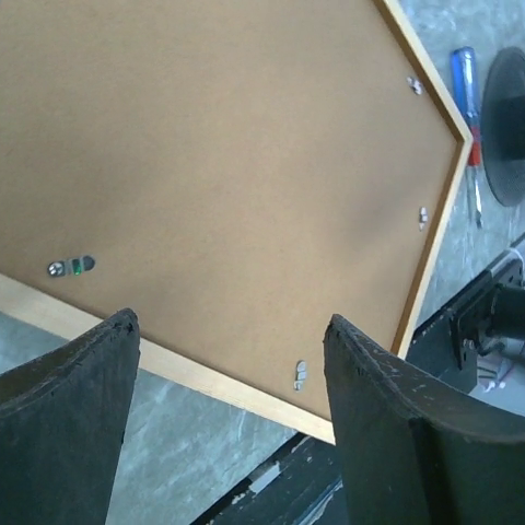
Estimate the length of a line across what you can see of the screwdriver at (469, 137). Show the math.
True size ≈ 19.4 cm
Edges: (462, 48), (476, 224)
Size in the image = sqrt((476 - 462)^2 + (224 - 48)^2) = 177 px
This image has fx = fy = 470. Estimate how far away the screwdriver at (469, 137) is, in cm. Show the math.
Distance = focal length * true size / size in the image = 470 * 19.4 / 177 = 51.5 cm
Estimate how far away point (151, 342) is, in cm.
26.2
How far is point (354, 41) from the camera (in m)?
0.371
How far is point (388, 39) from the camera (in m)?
0.398
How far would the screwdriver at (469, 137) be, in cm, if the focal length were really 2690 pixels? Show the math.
Distance = focal length * true size / size in the image = 2690 * 19.4 / 177 = 294.8 cm
